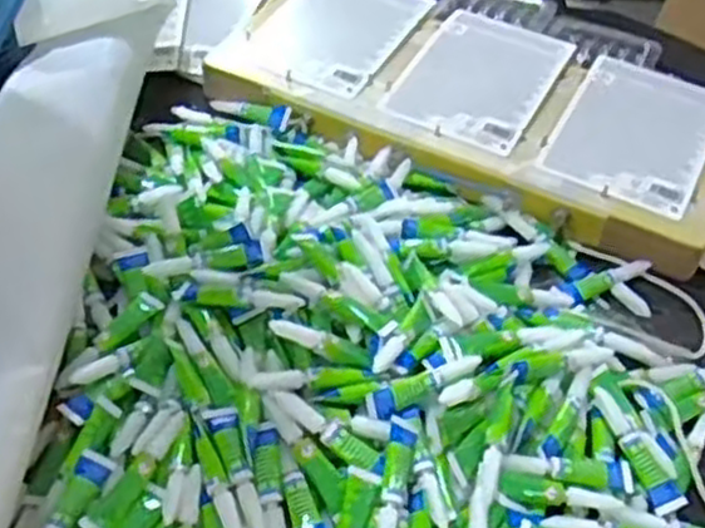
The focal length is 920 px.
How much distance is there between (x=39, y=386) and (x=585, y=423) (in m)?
0.324

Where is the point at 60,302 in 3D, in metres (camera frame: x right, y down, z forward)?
(-0.169, 0.022, 0.531)

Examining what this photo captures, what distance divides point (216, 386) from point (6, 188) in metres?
0.167

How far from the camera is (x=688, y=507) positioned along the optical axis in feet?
1.765

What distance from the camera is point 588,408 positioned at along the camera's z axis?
1.873 ft

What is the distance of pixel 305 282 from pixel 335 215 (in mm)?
80

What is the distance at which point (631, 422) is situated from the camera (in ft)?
1.832

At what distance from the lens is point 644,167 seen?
69.1 centimetres

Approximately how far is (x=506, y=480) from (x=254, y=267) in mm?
211

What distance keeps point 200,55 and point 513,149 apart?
29.0cm

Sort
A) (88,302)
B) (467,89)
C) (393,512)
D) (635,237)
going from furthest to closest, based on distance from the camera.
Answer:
(467,89)
(635,237)
(88,302)
(393,512)

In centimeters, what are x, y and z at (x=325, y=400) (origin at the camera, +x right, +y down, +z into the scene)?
(-1.5, 7.9, 52.6)

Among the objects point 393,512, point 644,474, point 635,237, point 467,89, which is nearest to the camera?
point 393,512

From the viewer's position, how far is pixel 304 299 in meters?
0.577

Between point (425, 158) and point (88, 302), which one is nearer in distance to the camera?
point (88, 302)

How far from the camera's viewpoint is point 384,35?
0.793 meters

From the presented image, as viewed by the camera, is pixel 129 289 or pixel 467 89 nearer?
pixel 129 289

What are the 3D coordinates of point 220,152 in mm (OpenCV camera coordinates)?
(-102, -86, 707)

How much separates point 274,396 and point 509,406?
14.0 centimetres

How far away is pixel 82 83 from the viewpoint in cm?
63.6

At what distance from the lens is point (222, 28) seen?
0.820 meters

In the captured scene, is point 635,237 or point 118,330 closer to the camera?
point 118,330

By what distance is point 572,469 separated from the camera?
1.730ft
